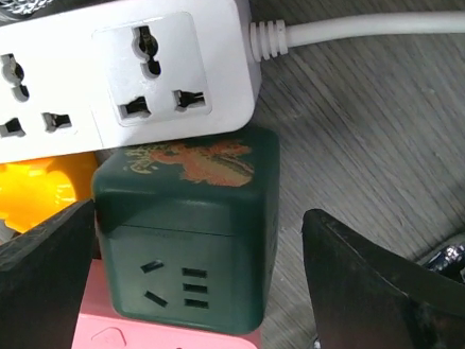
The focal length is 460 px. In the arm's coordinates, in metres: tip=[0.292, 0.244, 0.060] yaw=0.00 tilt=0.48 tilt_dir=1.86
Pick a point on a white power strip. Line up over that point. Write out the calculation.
White power strip: at (123, 72)
Going straight down, the gripper lands at: (196, 213)
Gap right in the image ~ -0.027 m
Gap up in the image ~ 0.041 m
Image right, in the arm's axes = (cos(yaw), sin(yaw)) = (cos(0.00), sin(0.00)) = (1.000, 0.000)
Image up, in the arm's axes = (-sin(yaw), cos(yaw)) = (0.000, 1.000)
Move = gap right * image right + gap up * image up = -0.027 * (1.000, 0.000) + 0.041 * (0.000, 1.000) = (-0.027, 0.041) m
New position = tip + move = (0.292, 0.244) + (-0.027, 0.041) = (0.265, 0.285) m
Distance to move = sqrt((-0.027)**2 + 0.041**2) = 0.049 m
Lined up already (within 0.02 m)? 0.049 >= 0.02, so no
